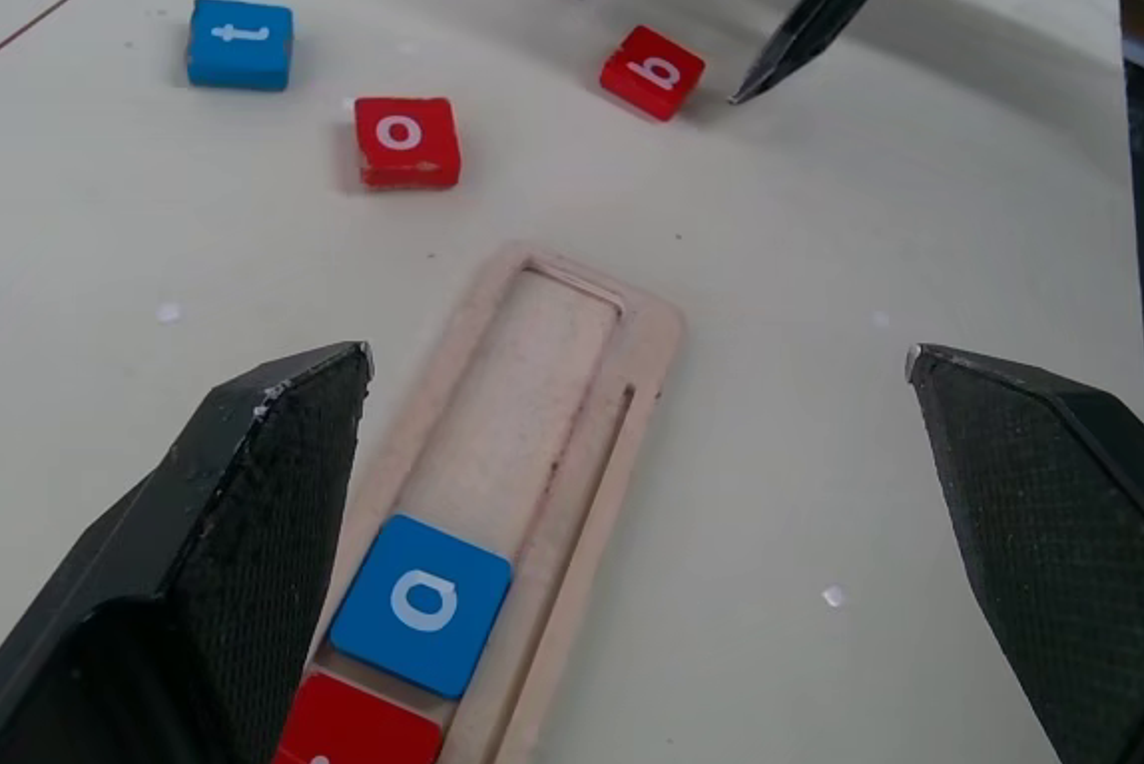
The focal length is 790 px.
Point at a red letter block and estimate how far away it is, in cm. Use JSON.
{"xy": [652, 72], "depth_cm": 27.6}
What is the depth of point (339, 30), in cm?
25.9
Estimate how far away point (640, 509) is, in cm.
19.8
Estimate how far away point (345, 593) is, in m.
0.168
